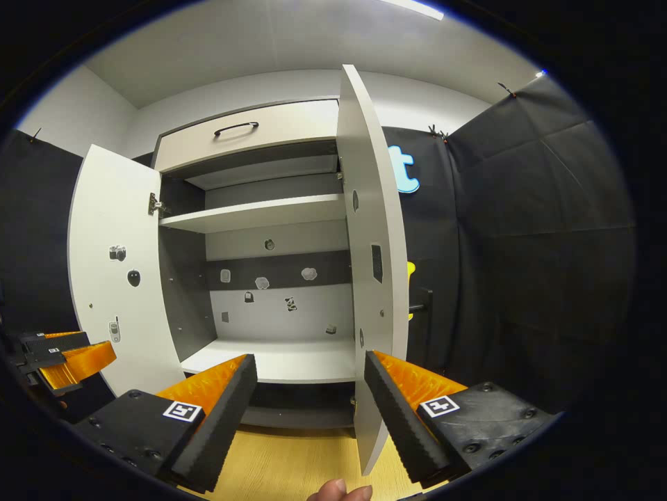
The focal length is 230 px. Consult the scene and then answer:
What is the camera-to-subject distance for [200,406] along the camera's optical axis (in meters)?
0.06

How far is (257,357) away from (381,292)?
49.5 centimetres

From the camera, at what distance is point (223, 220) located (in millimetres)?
504

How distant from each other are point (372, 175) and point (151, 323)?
0.55 metres

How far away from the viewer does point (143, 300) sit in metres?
0.35

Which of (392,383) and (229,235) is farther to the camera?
(229,235)

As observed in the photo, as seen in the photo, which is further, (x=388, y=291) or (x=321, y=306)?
(x=321, y=306)

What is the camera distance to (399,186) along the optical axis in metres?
0.91

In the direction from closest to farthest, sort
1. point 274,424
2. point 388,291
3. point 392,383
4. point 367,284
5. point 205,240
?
point 392,383
point 388,291
point 367,284
point 274,424
point 205,240

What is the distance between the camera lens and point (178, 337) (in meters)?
0.46

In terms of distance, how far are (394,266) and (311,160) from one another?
1.545ft

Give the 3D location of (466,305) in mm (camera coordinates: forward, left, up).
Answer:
(857, -611, -270)

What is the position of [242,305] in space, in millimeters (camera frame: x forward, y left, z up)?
(676, 300, -207)

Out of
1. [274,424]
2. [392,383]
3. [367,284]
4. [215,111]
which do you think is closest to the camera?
[392,383]

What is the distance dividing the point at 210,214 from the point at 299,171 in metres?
0.31

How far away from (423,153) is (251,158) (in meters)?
0.89

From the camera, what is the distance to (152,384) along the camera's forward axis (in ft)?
0.96

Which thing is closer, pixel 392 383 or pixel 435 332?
pixel 392 383

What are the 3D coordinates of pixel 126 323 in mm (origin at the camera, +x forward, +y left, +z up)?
(283, 418, -171)

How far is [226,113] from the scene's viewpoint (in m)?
0.42

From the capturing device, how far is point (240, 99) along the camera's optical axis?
979mm

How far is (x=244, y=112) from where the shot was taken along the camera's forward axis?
0.42 m

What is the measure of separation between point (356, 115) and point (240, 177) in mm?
490
